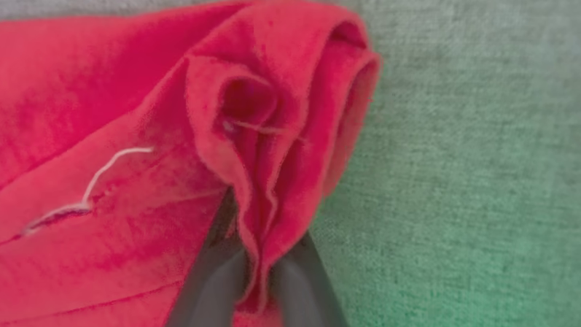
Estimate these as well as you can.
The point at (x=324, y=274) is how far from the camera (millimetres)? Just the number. 71
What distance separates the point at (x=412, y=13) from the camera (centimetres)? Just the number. 7.0
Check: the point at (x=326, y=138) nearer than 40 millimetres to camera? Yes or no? No.
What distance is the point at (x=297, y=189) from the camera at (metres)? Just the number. 0.074
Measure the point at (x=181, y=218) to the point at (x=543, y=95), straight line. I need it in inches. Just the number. 3.1
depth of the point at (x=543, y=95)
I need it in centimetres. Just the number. 7.1
